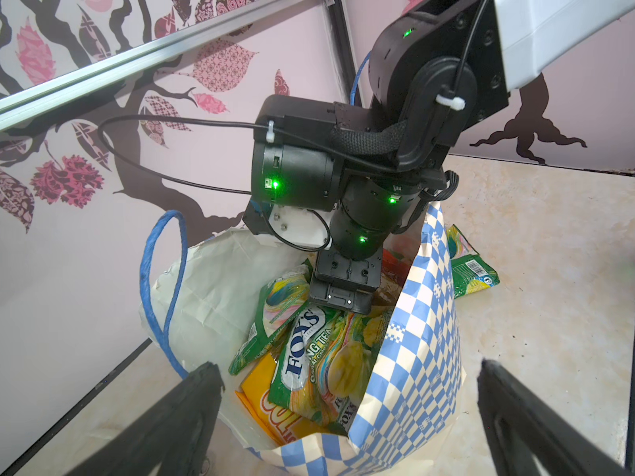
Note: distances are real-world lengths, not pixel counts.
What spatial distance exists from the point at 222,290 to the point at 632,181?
766 millimetres

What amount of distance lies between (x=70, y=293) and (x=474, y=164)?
898 millimetres

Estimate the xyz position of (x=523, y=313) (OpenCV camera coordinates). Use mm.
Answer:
(317, 108, 382)

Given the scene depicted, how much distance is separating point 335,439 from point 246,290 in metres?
0.27

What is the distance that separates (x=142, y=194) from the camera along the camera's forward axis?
1.872ft

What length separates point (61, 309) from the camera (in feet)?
1.74

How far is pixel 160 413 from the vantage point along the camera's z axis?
76mm

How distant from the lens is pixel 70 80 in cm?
43.5

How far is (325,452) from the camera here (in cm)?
15.3

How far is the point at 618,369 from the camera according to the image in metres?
0.30

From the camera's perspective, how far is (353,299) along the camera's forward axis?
27.0 centimetres

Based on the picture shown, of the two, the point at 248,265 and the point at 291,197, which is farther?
the point at 248,265

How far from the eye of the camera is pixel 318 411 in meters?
0.29

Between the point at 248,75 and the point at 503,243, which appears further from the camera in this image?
the point at 248,75

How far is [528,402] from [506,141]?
790 millimetres

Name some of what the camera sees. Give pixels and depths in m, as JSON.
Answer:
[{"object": "yellow-orange packet", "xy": [256, 387], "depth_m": 0.324}]

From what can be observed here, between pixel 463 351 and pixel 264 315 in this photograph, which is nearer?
pixel 264 315

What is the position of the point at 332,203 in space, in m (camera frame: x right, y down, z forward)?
(0.012, -0.024, 0.196)
